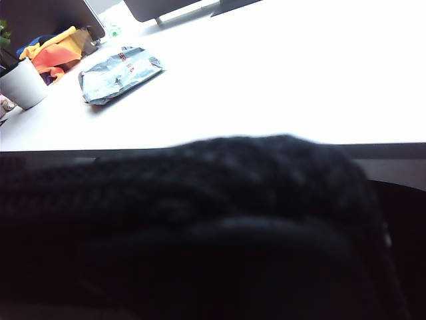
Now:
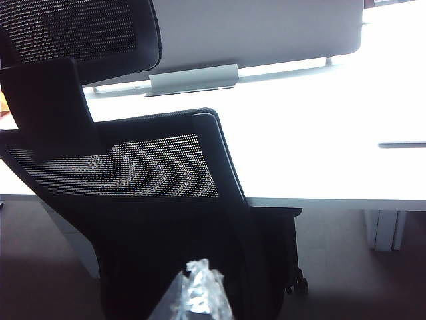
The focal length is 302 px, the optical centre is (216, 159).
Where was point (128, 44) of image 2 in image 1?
out of view
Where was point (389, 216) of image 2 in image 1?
out of view
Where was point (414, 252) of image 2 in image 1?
out of view
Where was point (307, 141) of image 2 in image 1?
out of view
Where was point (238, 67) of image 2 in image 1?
out of view
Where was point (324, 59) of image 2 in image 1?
out of view
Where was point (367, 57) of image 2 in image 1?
out of view
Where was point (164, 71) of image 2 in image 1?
out of view
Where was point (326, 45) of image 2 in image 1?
out of view
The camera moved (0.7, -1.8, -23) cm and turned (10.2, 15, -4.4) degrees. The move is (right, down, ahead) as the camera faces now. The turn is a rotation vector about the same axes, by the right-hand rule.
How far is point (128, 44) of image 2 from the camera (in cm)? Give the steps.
Same point in image 1: out of view, so can't triangulate
Estimated depth ≈ 40.5 cm
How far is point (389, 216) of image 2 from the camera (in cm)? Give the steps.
Same point in image 1: out of view, so can't triangulate
Estimated depth ≈ 116.6 cm
